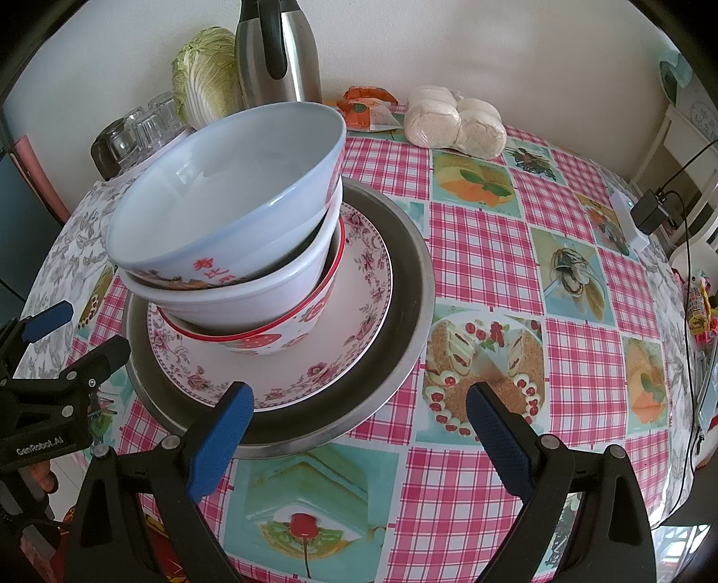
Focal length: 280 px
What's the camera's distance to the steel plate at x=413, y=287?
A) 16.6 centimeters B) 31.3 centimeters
A)
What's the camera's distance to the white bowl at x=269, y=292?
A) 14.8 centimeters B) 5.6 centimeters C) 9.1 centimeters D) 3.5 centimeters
C)
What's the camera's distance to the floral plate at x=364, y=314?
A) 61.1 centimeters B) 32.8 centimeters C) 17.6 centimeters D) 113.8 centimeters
C)
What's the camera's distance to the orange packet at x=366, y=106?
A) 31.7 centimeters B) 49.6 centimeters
A)
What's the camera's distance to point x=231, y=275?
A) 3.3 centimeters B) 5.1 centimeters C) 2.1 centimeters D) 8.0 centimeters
D)
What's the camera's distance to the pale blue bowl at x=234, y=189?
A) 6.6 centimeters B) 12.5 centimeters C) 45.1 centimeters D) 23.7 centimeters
B)
